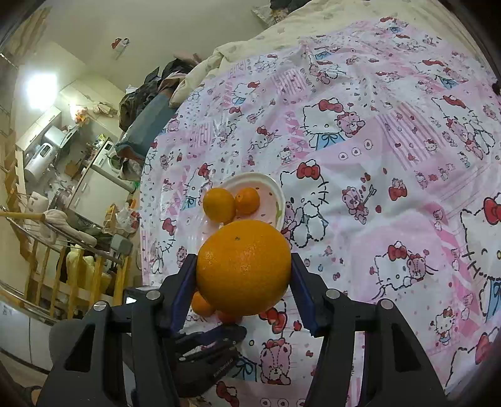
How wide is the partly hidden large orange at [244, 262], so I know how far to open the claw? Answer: About 5.3 centimetres
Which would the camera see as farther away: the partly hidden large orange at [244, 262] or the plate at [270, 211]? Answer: The plate
